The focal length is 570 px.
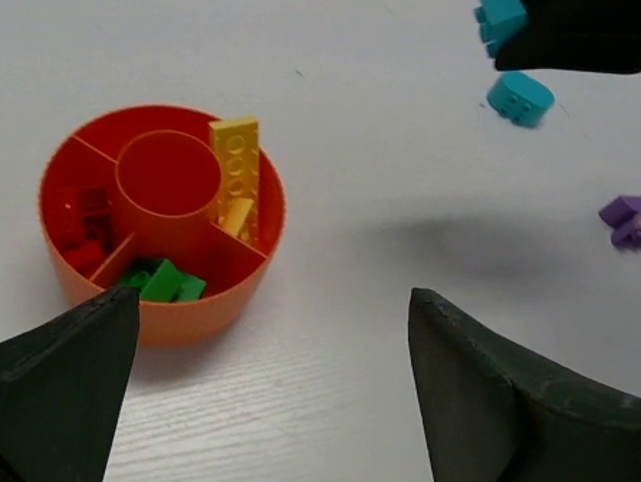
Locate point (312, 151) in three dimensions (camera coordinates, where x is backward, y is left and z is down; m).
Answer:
(-0.521, 0.008, -0.082)

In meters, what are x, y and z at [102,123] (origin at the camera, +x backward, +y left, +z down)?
(-0.361, 0.143, -0.077)

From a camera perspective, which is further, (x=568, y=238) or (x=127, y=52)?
(x=568, y=238)

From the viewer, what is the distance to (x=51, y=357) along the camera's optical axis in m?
0.10

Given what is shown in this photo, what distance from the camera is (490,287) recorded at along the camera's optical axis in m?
0.50

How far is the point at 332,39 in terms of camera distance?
23.99 inches

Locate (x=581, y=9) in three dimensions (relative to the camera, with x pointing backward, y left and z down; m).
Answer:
(-0.304, -0.139, -0.123)

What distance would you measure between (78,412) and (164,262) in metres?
0.23

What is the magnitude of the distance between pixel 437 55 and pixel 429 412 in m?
0.59

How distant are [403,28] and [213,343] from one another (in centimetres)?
44.2

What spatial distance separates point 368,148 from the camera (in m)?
0.54

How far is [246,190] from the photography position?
39.4cm

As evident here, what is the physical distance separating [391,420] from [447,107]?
1.128ft

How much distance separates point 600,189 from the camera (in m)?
0.61

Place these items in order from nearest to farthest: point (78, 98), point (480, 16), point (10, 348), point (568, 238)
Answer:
point (10, 348), point (480, 16), point (78, 98), point (568, 238)

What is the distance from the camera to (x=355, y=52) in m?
0.61

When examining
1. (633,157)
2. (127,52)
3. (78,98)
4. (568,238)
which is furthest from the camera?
(633,157)

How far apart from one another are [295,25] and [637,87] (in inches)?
17.66

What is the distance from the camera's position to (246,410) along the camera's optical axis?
38.6 centimetres

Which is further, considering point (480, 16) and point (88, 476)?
point (480, 16)

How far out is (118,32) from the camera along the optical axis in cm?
52.8

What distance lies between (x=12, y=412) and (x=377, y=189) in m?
0.45

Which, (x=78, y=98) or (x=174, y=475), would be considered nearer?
(x=174, y=475)
